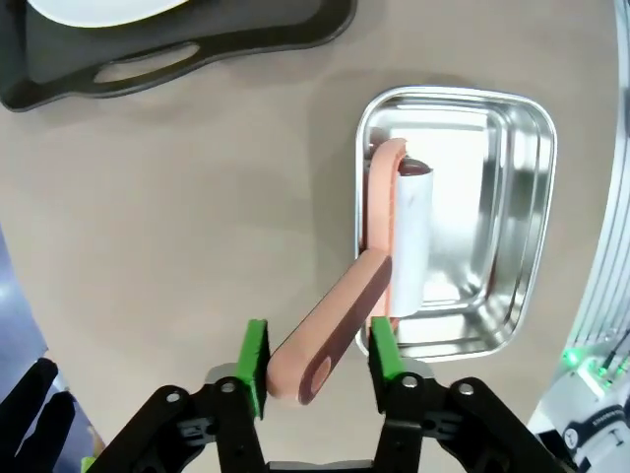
distance camera the spot at pixel (293, 33)
0.196m

From the camera, how far is the spot at pixel (116, 301)?
0.293m

Find the distance between the spot at pixel (177, 144) and the camera.
0.238m

What depth would a depth sensor at the camera report for the spot at pixel (577, 54)?
0.199m

How far off is the spot at pixel (15, 140) from whoever took this picture?
0.231m

What's the distance to the spot at pixel (511, 162) from the camera position?
0.224m

